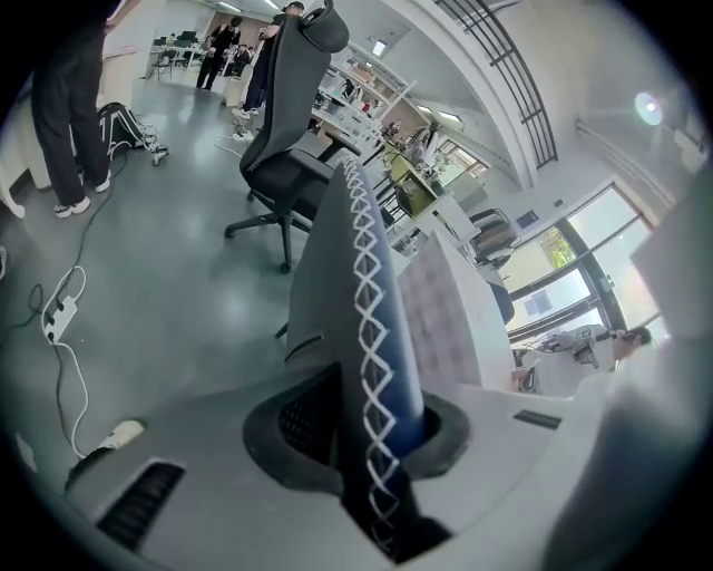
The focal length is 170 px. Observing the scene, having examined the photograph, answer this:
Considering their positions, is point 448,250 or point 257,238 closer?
point 448,250

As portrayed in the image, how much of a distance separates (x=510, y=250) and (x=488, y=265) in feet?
1.82

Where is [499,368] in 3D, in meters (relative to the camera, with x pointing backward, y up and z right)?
(-0.384, -0.249, 0.430)

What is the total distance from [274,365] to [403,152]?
1918 millimetres

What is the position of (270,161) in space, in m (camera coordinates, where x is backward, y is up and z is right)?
(-0.595, 0.548, -0.377)

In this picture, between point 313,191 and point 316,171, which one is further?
point 313,191

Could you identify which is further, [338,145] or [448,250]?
[338,145]

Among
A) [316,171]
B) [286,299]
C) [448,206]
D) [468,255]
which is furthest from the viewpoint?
[468,255]

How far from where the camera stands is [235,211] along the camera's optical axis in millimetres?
896

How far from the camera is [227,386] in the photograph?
1.767 feet

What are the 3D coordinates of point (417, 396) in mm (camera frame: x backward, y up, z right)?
(-62, -47, 26)

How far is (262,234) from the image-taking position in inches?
37.34

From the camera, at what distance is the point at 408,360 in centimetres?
6.8

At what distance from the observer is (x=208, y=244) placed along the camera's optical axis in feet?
2.37

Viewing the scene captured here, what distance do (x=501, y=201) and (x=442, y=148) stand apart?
3.23 m

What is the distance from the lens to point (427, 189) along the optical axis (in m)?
1.18

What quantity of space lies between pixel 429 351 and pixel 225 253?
101.8 centimetres

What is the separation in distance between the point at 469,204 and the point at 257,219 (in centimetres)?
487.9

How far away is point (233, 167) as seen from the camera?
101.3cm

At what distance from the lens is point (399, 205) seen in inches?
60.34

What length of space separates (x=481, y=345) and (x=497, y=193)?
5.08m

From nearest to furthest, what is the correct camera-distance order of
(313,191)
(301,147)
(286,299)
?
(313,191)
(286,299)
(301,147)

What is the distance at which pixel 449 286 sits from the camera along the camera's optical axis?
398 mm
